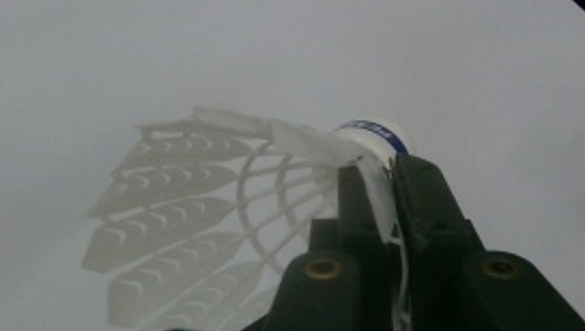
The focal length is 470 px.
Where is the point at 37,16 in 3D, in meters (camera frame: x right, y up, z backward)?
(-0.142, 0.084, -0.277)

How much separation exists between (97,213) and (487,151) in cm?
24.4

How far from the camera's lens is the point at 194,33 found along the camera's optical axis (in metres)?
0.30

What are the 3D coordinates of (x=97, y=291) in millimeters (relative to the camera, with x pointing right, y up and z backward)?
(-88, -57, -222)

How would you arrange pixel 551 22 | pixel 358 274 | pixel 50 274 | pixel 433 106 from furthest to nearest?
1. pixel 551 22
2. pixel 433 106
3. pixel 50 274
4. pixel 358 274

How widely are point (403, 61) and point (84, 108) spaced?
0.21 metres

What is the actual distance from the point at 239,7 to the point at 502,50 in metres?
0.21

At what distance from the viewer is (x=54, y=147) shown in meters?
0.25

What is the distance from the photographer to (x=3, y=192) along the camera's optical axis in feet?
0.76

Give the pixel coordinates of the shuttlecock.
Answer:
(358, 151)

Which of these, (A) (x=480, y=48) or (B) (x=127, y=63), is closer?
(B) (x=127, y=63)

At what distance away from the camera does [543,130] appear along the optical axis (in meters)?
0.34

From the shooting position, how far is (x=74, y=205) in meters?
0.24

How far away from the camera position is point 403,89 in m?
0.32

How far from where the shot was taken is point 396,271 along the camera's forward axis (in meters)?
0.08

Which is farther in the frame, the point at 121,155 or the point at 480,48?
the point at 480,48

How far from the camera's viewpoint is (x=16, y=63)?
0.26 metres

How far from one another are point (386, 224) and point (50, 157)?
20.6 cm
